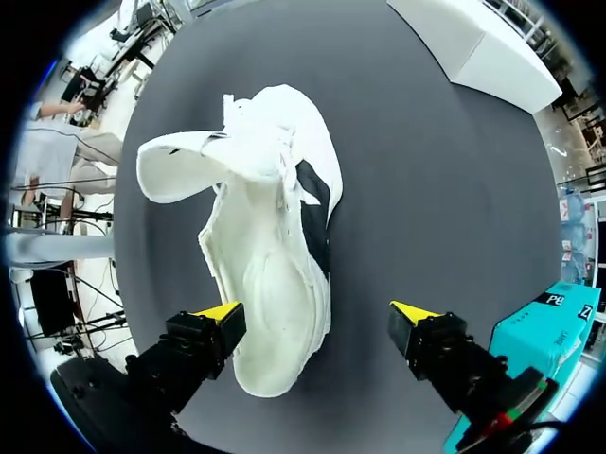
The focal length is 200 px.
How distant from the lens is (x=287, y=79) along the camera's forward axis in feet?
0.736

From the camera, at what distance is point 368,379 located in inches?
8.10

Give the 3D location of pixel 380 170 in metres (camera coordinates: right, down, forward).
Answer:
(0.072, -0.071, 0.212)

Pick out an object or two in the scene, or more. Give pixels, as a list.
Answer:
- shoe (270,237)
- teal box (544,331)

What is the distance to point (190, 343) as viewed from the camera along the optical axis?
5.6cm

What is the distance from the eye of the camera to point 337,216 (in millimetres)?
214

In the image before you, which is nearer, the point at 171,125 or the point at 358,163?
the point at 358,163

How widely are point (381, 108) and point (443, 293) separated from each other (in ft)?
0.820

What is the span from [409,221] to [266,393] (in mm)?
215

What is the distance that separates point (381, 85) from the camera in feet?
0.705

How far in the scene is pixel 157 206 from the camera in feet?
0.765

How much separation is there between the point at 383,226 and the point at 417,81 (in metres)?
0.240

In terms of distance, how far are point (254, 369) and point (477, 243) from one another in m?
0.285

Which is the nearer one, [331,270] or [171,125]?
[331,270]

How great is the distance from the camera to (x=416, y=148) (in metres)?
0.210

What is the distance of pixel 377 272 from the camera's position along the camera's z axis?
21.0 cm

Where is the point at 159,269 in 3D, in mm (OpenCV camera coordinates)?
(-241, 56, 230)
